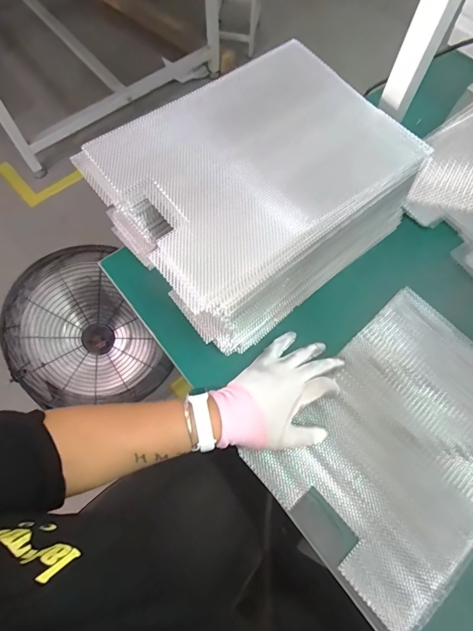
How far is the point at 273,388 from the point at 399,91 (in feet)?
1.32

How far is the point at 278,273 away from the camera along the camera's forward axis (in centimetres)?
39.7

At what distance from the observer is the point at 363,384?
19.42 inches

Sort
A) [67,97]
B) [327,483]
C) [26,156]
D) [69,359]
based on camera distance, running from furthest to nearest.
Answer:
[67,97] > [26,156] > [69,359] > [327,483]

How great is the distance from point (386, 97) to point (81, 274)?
29.58 inches

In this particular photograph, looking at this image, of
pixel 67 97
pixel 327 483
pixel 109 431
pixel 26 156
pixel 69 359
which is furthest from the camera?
pixel 67 97

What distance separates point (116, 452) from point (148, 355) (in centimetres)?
64.8

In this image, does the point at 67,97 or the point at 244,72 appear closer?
the point at 244,72

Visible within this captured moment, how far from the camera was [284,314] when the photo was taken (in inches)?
20.06

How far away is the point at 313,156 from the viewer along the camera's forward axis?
18.65 inches

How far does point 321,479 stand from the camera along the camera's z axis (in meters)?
0.44

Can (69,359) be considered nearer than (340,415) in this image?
No

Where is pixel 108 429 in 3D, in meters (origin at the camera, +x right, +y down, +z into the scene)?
(-0.135, 0.120, 0.397)

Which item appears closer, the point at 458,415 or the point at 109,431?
the point at 109,431

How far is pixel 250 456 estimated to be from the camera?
451 millimetres

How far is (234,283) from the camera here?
0.39 meters

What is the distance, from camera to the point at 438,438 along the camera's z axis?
1.531 ft

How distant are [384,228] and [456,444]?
0.996 ft

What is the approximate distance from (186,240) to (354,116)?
0.853ft

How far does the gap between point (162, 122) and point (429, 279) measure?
462mm

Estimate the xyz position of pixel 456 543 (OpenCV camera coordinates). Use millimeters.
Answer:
(242, 251, 415)

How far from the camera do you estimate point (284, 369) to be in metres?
0.46

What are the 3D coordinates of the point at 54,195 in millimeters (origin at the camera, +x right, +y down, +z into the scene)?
(-730, -481, 1515)
